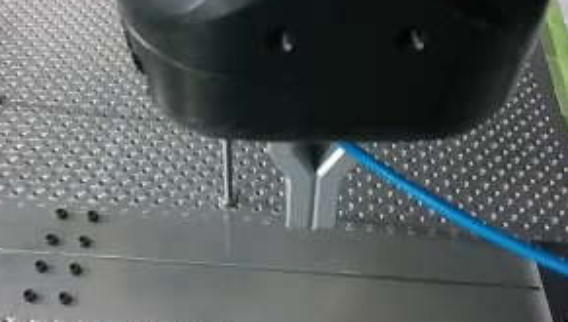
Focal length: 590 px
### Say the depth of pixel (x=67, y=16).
79.7 centimetres

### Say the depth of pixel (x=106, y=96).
69.0 centimetres

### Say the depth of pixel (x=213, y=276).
52.8 centimetres

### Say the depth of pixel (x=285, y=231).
56.6 centimetres

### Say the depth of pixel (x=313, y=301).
51.6 centimetres

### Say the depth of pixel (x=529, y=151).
66.2 centimetres

